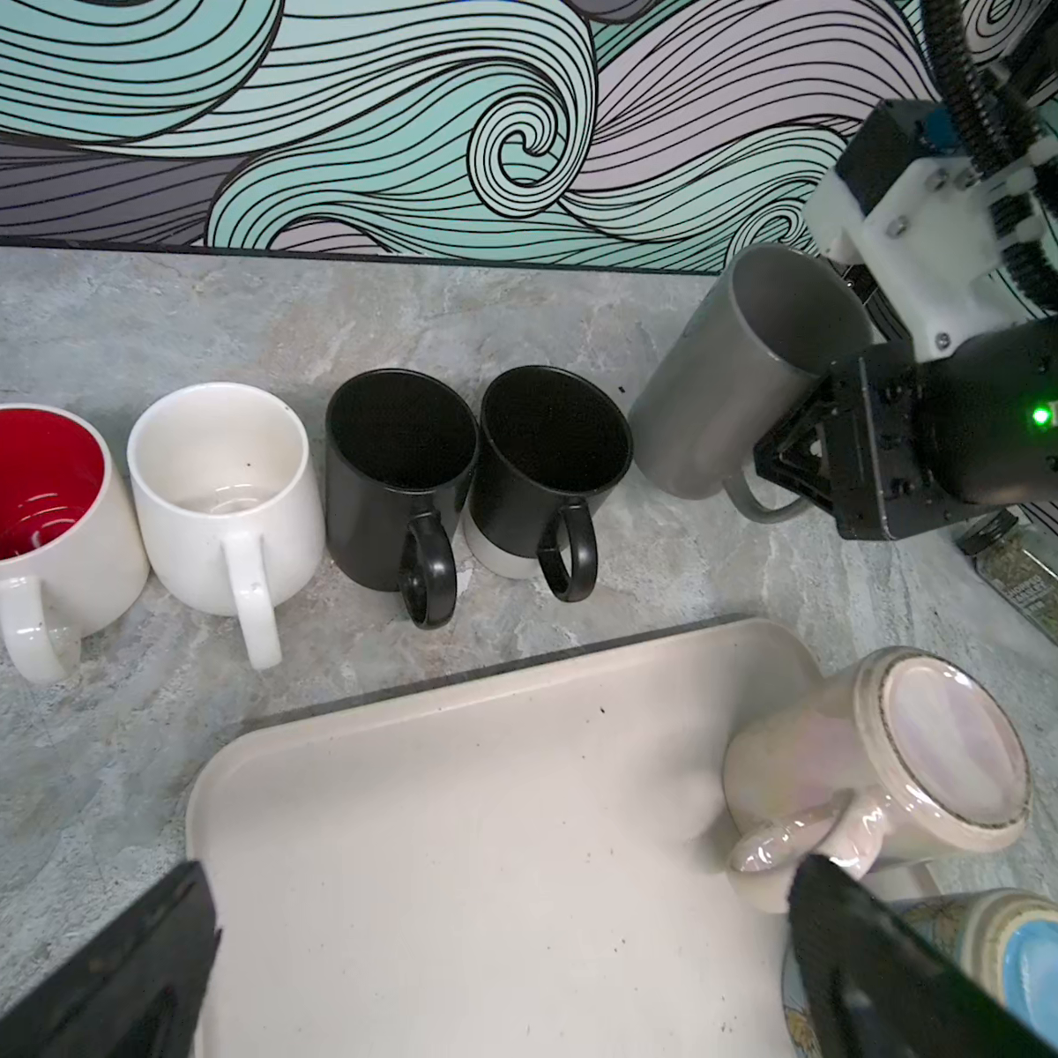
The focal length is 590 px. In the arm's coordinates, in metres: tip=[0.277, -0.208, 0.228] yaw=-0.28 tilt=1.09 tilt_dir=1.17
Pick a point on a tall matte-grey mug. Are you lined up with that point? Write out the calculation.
Tall matte-grey mug: at (719, 393)
Spot straight below the gripper: (388, 955)
Offset right in the picture ≈ 0.126 m
Offset up in the picture ≈ 0.206 m
Picture right, in the arm's axes = (cos(yaw), sin(yaw)) = (cos(-0.28), sin(-0.28)) = (0.961, -0.276)
Picture up, in the arm's axes = (-sin(yaw), cos(yaw)) = (0.276, 0.961)
Move = offset right × picture right + offset up × picture up = 0.126 × (0.961, -0.276) + 0.206 × (0.276, 0.961) = (0.178, 0.163) m
Goal = tip + move = (0.277, -0.208) + (0.178, 0.163) = (0.455, -0.045) m
Distance to move = √(0.178² + 0.163²) = 0.241 m
Lined up (within 0.02 m)? 0.241 ≥ 0.02, so no
